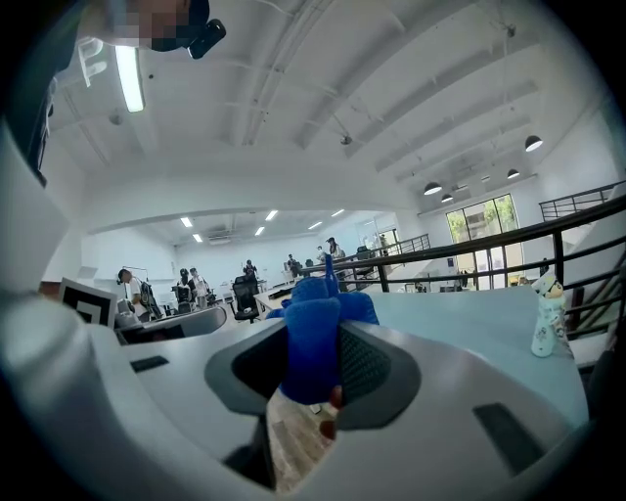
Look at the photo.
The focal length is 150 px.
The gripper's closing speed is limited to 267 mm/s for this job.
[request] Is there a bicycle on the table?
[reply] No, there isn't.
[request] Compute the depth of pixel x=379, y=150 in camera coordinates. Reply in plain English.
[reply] 3.63 m or so.
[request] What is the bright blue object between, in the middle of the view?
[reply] The gripper's two dark jaws.
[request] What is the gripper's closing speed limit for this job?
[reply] The closing speed limit is 267 mm/s.
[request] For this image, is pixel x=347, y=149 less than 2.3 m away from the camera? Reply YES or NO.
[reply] NO
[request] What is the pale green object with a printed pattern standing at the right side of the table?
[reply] It looks like a bottle or tumbler with a patterned surface.
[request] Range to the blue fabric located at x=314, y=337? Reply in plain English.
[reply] The depth is 0.08 m.
